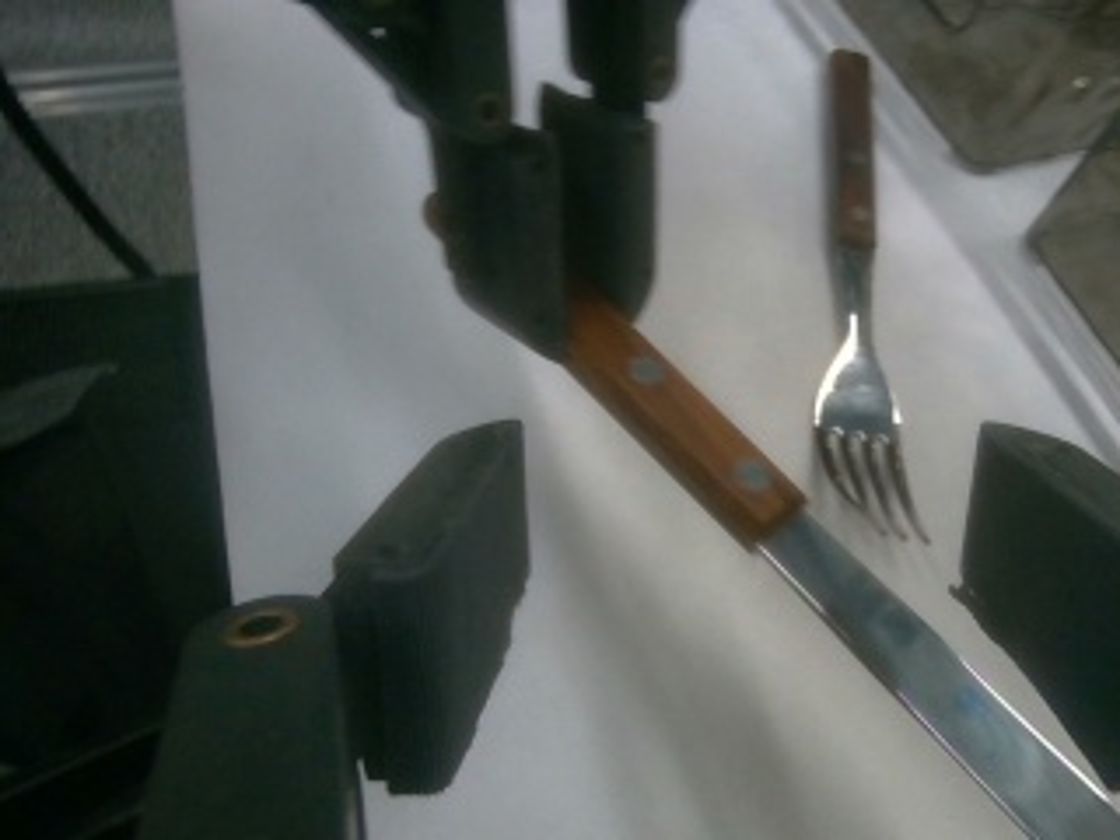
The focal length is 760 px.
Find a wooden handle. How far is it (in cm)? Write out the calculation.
Location: (624, 372)
Edges: (645, 446), (697, 394)
Size in pixels = √((697 − 645)² + (446 − 394)²) = 74 px
Physical size ≈ 1.3 cm
Distance from the camera = focal length × physical size ÷ size in pixels = 760 × 1.3 ÷ 74 = 13.4 cm
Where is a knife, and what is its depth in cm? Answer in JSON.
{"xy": [1051, 799], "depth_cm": 8.1}
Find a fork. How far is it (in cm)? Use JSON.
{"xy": [855, 414], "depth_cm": 20.8}
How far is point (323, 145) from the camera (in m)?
0.225
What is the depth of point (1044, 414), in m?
0.222
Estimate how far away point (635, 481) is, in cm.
18.8
